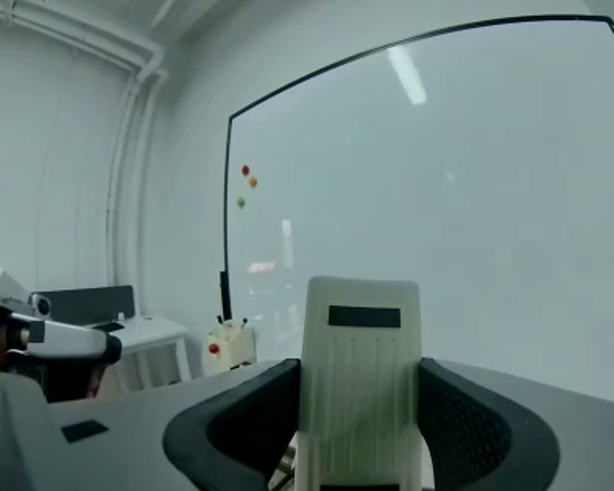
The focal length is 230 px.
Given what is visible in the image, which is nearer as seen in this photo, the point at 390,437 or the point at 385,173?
the point at 390,437

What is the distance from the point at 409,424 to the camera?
0.09m

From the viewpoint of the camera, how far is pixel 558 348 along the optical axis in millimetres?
254

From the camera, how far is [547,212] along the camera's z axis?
0.909ft

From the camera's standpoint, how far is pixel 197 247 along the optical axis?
5.289ft

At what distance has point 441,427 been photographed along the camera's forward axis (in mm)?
70

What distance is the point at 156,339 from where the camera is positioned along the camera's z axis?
4.312 feet

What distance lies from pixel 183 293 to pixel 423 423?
197.3 centimetres

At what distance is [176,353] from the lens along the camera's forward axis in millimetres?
1474

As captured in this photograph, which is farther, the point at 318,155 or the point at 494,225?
the point at 318,155

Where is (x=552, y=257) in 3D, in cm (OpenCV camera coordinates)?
(42.6, 2.4, 27.2)

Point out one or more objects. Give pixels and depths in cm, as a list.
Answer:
- white ribbed eraser (357, 390): 9.6 cm

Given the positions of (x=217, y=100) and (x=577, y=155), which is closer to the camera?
(x=577, y=155)

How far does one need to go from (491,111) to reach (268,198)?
0.61 metres

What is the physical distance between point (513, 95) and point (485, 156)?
0.499 feet

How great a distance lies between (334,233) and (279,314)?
0.953 ft

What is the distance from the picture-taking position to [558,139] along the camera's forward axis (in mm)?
254

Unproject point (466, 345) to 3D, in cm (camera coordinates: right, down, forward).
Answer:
(30.2, 20.1, 36.7)
